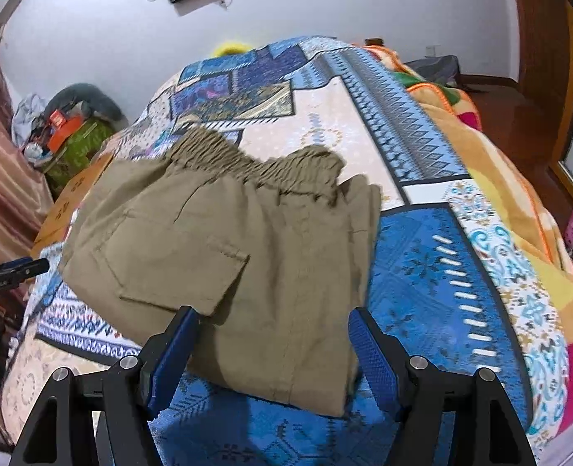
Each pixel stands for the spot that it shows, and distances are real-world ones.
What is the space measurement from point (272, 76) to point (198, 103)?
0.22 m

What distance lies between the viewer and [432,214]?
0.18 meters

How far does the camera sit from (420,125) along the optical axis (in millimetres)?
262

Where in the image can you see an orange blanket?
[507,172]

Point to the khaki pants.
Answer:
(238, 242)

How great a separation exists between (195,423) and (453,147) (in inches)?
12.89

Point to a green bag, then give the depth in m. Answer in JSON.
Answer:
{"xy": [77, 146], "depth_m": 1.100}

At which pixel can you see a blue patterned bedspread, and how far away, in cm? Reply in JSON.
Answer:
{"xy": [424, 263], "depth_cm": 15.8}

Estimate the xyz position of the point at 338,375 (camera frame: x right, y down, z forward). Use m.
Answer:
(0.024, 0.062, 0.099)

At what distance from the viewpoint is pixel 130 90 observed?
4.143 ft

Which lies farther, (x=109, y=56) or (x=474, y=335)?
(x=109, y=56)

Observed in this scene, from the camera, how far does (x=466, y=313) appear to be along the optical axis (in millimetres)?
122

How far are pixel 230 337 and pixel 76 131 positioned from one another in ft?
5.73

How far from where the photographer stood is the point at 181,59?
118.2cm

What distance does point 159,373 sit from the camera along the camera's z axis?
63 millimetres

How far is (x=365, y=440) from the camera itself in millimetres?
89

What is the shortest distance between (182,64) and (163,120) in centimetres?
95.6

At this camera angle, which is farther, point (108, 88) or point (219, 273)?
point (108, 88)

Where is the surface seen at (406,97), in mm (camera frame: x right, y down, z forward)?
(171, -192, 296)

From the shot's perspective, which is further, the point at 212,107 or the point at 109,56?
the point at 109,56

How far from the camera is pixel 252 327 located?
0.11 meters
